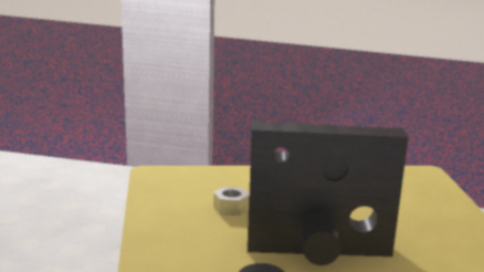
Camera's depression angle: 18 degrees
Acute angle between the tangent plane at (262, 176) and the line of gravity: 0 degrees
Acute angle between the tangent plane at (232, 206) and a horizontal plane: 89 degrees
